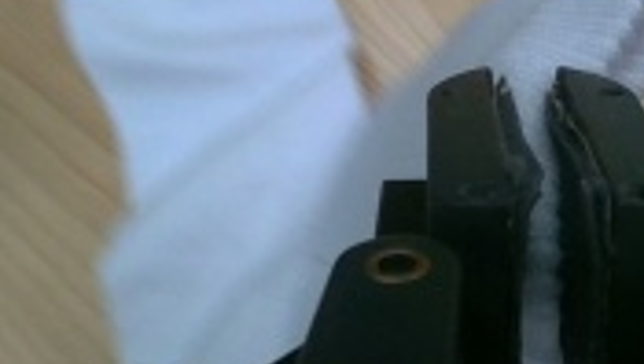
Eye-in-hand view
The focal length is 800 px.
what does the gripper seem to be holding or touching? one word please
fabric
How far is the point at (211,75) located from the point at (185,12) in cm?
3.0
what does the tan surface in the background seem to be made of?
it seems to be made of wood, or something with a wood grain look.
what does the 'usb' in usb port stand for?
universal serial bus
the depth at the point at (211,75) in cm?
27.7
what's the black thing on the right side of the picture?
it looks like the two jaws of the robot's gripper.
